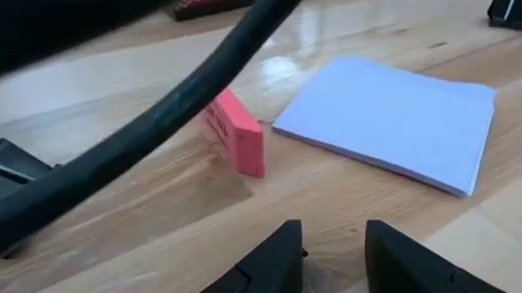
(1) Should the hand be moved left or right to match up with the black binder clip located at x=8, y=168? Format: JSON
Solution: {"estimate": "left"}
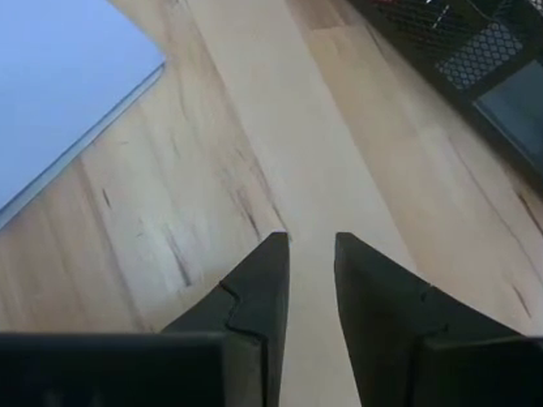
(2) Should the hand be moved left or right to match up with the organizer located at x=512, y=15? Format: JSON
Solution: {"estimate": "right"}
